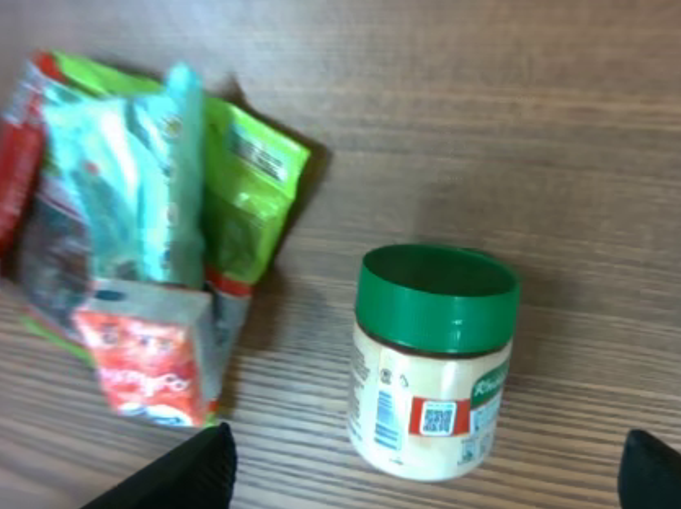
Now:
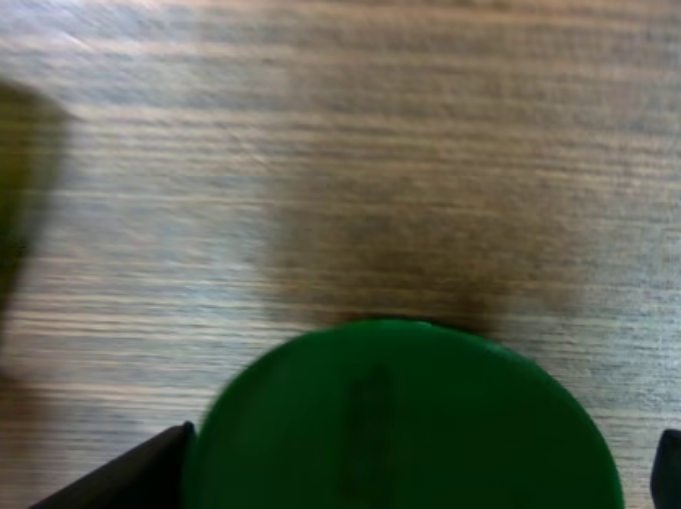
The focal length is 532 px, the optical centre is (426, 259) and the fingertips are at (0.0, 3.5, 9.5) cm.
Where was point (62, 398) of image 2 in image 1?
[298, 283]
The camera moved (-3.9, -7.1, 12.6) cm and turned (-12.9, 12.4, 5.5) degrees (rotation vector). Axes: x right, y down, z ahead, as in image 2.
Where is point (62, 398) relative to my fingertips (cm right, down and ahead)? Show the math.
In image 1: (298, 283)
Lens distortion: small
Without the rotation = (298, 283) rotated by (12.9, -12.4, -5.5) degrees = (162, 178)
Shift in y = 178 - 398 = -220 px
Pixels from centre = 178 - 259 = -81 px
Depth = (focal length * move down - pixels from centre * move ahead) / shift = (532 * (-7.1) - (-81) * 12.6) / (-220) = (-3777.2 - (-1020.6)) / (-220) = -2756.6 / (-220) = 12.5 cm
Right of the camera ~ -8.7 cm
Down from the camera ~ 3.3 cm
Offset = (right, down, depth) - fingertips = (-8.7, 3.3, 12.5) - (0.0, 3.5, 9.5) = (-8.7, -0.2, 3.0) cm
Is that point where the fingertips would close? no
